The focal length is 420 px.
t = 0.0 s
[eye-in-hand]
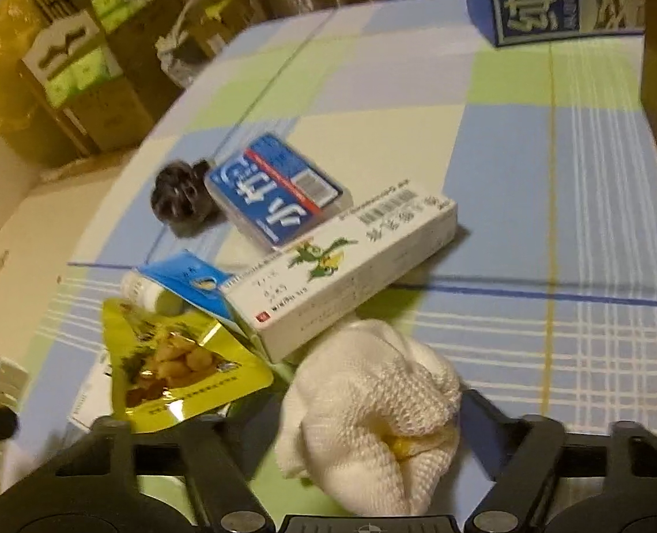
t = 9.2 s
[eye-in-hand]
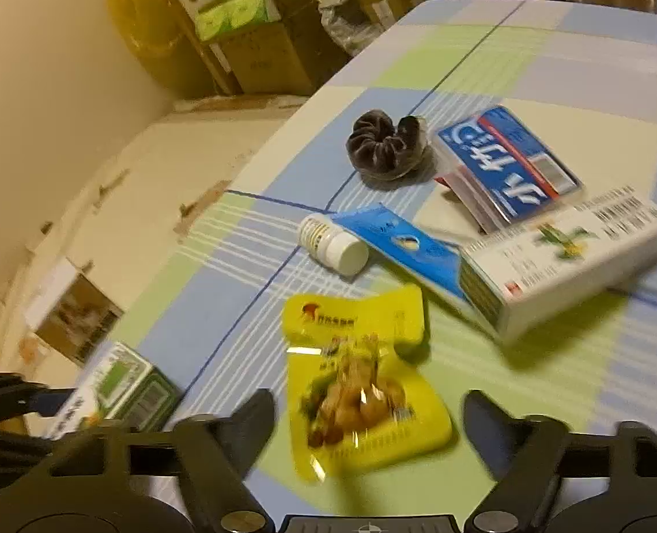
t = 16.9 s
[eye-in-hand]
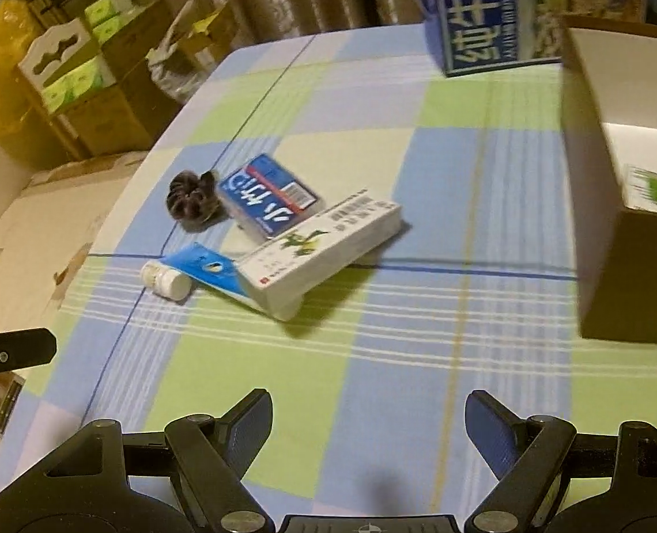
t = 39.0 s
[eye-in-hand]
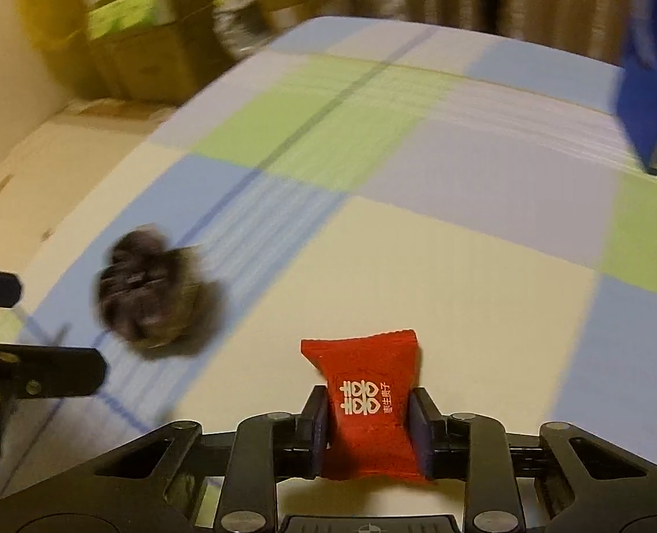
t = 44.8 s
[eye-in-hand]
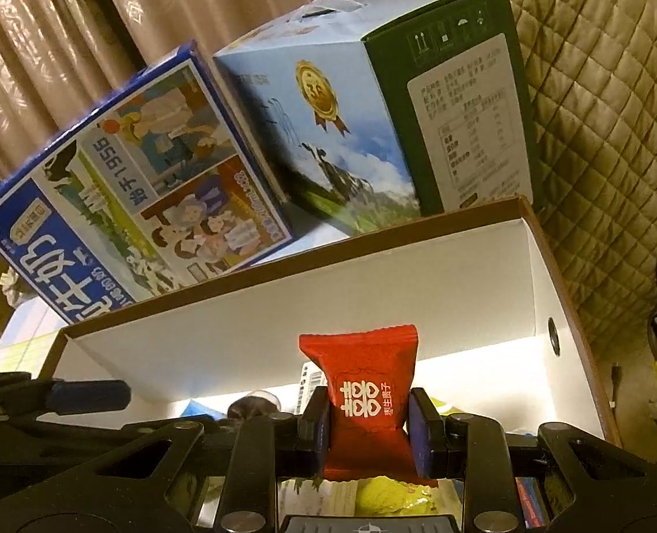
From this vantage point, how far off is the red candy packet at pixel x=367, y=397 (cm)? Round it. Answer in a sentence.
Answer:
Seen from the camera, the red candy packet at pixel x=367, y=397 lies at a depth of 13 cm.
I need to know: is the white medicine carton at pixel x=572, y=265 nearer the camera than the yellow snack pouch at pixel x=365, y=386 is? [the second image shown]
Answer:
yep
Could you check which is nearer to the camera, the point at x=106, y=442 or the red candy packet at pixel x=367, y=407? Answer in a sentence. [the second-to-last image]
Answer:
Of the point at x=106, y=442 and the red candy packet at pixel x=367, y=407, the camera is closer to the red candy packet at pixel x=367, y=407.
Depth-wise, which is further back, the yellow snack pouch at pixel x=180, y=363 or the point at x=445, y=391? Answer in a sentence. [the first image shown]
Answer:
Given the yellow snack pouch at pixel x=180, y=363 and the point at x=445, y=391, the farther one from the lens is the yellow snack pouch at pixel x=180, y=363.
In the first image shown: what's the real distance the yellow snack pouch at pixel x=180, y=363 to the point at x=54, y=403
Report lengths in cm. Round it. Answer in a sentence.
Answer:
Taking depth into account, the yellow snack pouch at pixel x=180, y=363 and the point at x=54, y=403 are 17 cm apart.
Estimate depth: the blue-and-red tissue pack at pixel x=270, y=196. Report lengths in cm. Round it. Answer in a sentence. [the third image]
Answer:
From the lens, the blue-and-red tissue pack at pixel x=270, y=196 is about 33 cm away.
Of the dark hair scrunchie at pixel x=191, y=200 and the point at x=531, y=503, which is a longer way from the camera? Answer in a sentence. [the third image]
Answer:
Seen from the camera, of the dark hair scrunchie at pixel x=191, y=200 and the point at x=531, y=503 the further one is the dark hair scrunchie at pixel x=191, y=200.
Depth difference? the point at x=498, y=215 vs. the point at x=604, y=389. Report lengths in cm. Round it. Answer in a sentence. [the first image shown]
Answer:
The depth offset of the point at x=498, y=215 relative to the point at x=604, y=389 is 8 cm.
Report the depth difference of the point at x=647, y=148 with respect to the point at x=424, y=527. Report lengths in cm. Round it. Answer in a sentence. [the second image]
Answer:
Relative to the point at x=424, y=527, the point at x=647, y=148 is further back by 19 cm.
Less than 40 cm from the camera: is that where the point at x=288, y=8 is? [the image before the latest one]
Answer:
nope
